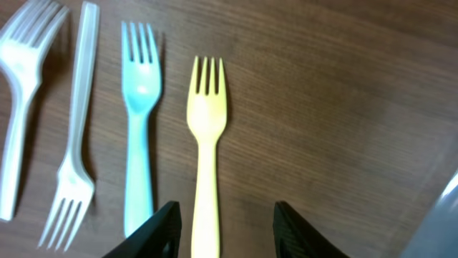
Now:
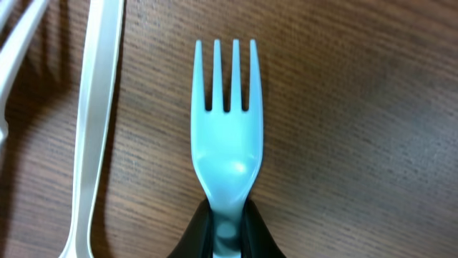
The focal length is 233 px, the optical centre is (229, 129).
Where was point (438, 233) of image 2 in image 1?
[292, 145]
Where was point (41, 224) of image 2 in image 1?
[52, 149]
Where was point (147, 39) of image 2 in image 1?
[110, 35]
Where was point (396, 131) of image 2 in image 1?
[248, 78]
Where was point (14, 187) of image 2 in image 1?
[38, 124]
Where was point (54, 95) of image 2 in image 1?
[63, 67]
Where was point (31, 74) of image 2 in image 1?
[52, 57]
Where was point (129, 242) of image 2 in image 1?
[104, 159]
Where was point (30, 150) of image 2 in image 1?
[48, 99]
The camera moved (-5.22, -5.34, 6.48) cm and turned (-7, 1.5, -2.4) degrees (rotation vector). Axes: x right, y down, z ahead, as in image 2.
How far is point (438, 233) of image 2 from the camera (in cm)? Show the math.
Match in image 1: (292, 145)
Lens distortion: small
Without the rotation = (292, 145) rotated by (7, -1.5, 2.4) degrees = (285, 119)
Parallax in x = 285 - 438 = -153 px
Pixels from centre = 285 - 229 = 56 px
Depth = (focal length · move right - pixels from centre · move ahead) / parallax = (233 · (-5.22) - 56 · 6.48) / (-153) = (-1216.26 - 362.88) / (-153) = -1579.14 / (-153) = 10.3 cm
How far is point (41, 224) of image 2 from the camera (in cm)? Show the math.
Match in image 1: (52, 149)
Lens distortion: small
Without the rotation = (52, 149) rotated by (7, -1.5, 2.4) degrees = (42, 113)
Parallax in y = 113 - 224 = -111 px
Pixels from centre = 113 - 129 = -16 px
Depth = (focal length · move down - pixels from centre · move ahead) / parallax = (233 · (-5.34) - (-16) · 6.48) / (-111) = (-1244.22 - (-103.68)) / (-111) = -1140.54 / (-111) = 10.3 cm
